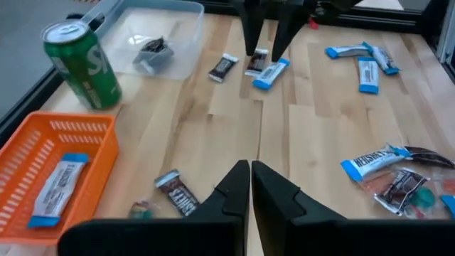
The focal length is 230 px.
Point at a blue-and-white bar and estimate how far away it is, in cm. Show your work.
Pixel: (57, 186)
Edges: (39, 227), (75, 153)
Apparent size = √((75 - 39)² + (227 - 153)²) = 82 px
Actual size ≈ 9.4 cm
Distance = focal length × actual size / apparent size = 230 × 9.4 / 82 = 26.4 cm
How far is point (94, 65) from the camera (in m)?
0.312
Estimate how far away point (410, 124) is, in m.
0.372
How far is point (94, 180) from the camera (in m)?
0.260
